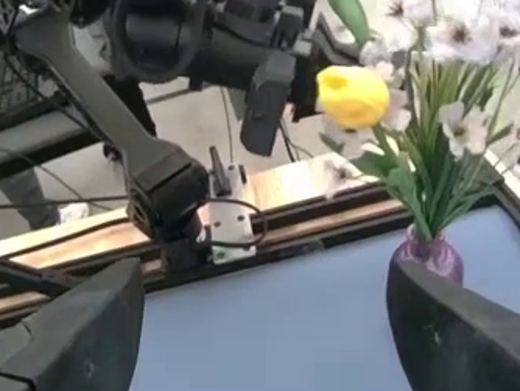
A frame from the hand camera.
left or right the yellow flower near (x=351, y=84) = Right
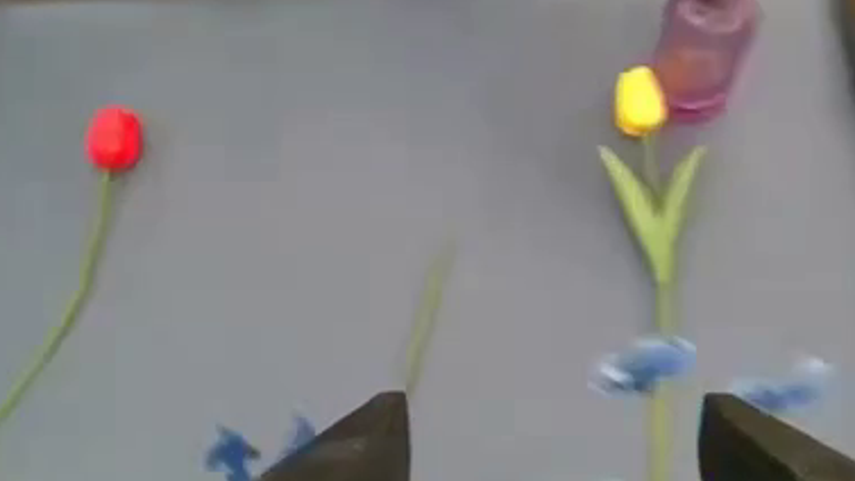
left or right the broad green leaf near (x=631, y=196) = Right
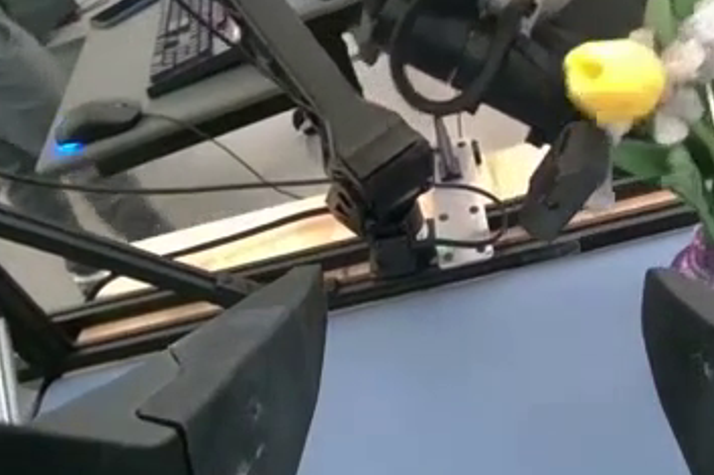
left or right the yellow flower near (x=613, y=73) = Right
